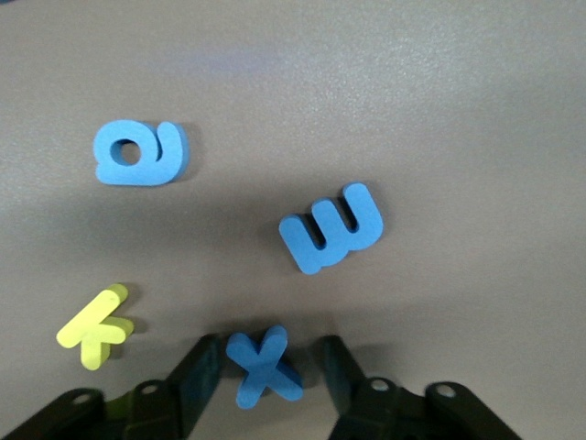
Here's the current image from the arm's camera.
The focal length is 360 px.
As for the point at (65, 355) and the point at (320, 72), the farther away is the point at (65, 355).
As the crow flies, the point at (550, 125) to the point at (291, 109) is 98 mm.
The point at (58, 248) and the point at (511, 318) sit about 192 mm from each other.
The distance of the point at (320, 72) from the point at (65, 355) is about 161 mm.
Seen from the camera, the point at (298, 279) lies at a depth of 146 mm.
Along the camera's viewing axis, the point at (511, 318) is 148 mm out.
